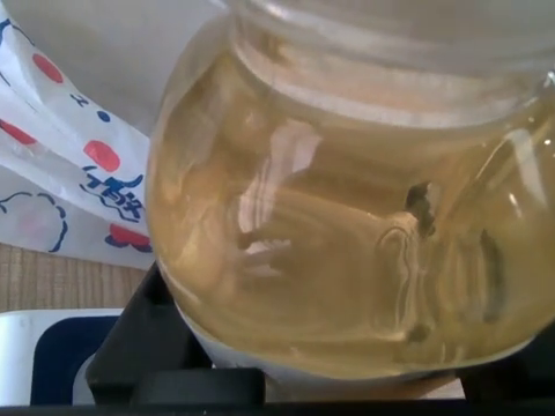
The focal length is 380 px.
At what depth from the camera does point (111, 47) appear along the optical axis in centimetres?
26.6

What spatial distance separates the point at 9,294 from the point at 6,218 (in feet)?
0.11

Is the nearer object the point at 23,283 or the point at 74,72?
the point at 23,283

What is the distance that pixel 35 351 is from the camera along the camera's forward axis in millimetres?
121

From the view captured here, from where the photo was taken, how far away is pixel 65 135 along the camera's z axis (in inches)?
5.82

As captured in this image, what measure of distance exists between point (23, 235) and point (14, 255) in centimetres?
1.1

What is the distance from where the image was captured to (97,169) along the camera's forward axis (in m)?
0.15

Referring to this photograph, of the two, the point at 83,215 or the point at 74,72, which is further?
the point at 74,72

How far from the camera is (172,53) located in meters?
0.28

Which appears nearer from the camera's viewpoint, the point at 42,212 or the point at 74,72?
the point at 42,212

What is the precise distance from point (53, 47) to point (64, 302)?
161 millimetres

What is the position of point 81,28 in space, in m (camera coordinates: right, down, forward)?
(-0.130, -0.120, 0.251)

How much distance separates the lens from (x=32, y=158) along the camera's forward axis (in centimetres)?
16.8

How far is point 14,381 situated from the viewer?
4.47 inches

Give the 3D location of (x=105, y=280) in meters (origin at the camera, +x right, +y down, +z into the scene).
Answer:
(-0.095, 0.040, 0.209)

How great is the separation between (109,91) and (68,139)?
132mm

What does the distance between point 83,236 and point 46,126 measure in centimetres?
7.1

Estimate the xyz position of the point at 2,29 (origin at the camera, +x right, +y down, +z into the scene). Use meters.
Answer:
(-0.098, -0.064, 0.135)

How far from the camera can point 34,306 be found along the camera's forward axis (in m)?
0.18

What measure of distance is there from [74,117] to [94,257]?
0.09 m

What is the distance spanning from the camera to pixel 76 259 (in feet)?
0.66
